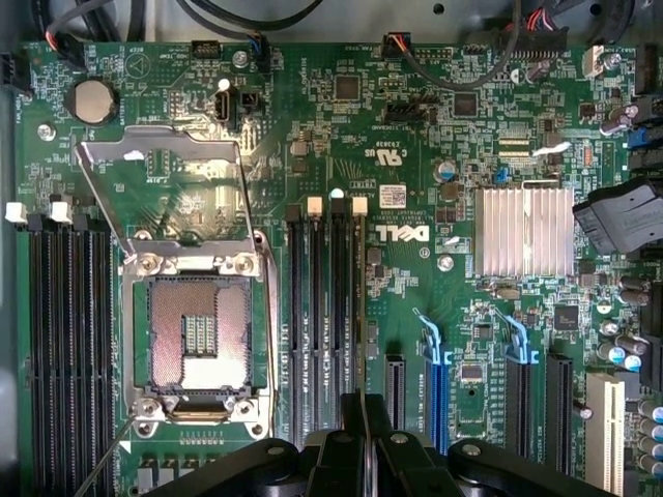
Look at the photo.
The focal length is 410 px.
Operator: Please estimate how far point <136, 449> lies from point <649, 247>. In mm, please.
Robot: 277 mm
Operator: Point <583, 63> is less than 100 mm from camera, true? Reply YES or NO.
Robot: NO
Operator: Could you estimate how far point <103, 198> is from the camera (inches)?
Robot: 6.6 in
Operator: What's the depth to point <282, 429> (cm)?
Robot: 20.5 cm
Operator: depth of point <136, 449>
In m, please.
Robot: 0.205 m
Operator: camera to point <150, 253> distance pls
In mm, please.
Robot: 192 mm
